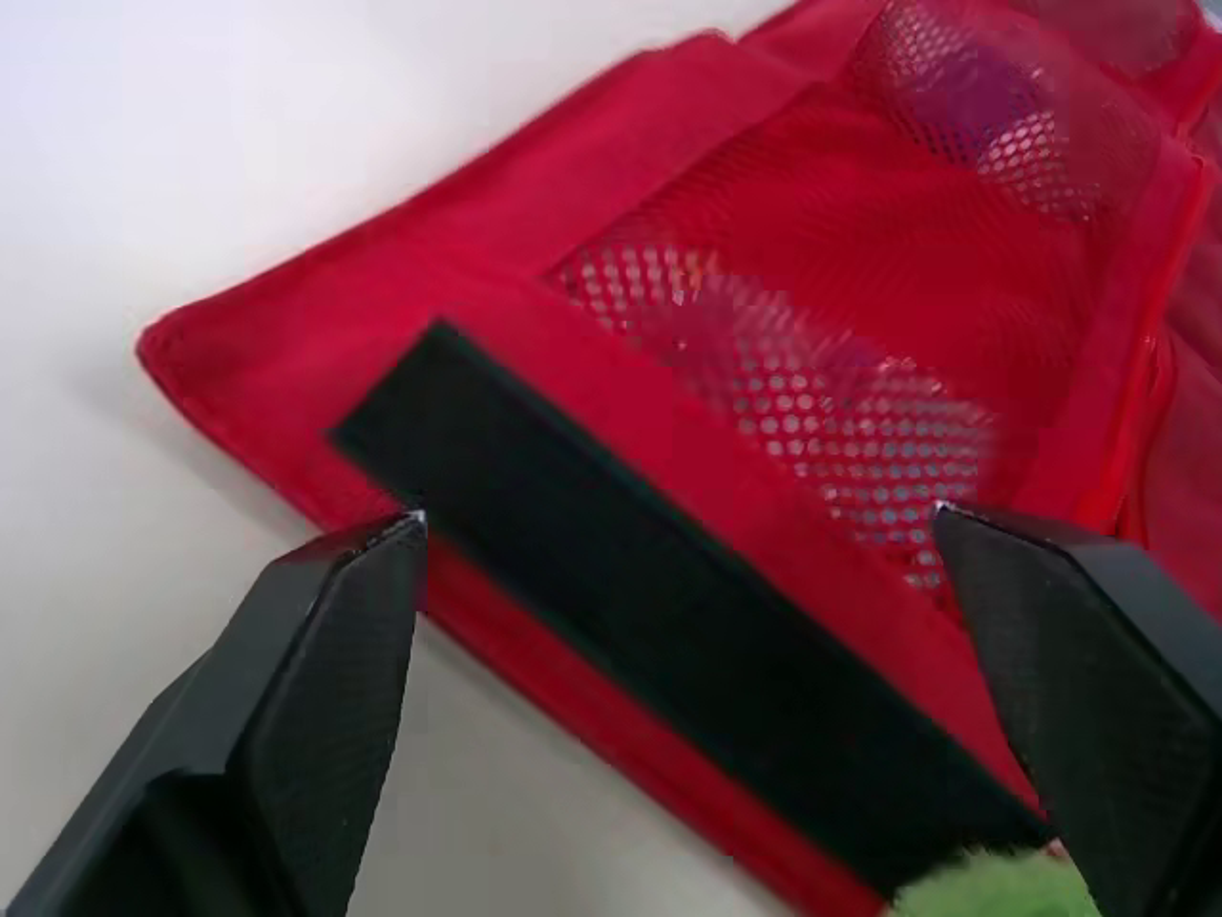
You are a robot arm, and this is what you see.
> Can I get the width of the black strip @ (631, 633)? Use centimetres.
Approx. 2.3 cm.
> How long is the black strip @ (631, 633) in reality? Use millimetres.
Approx. 98 mm.
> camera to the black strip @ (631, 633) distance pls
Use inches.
Approx. 4.0 in.
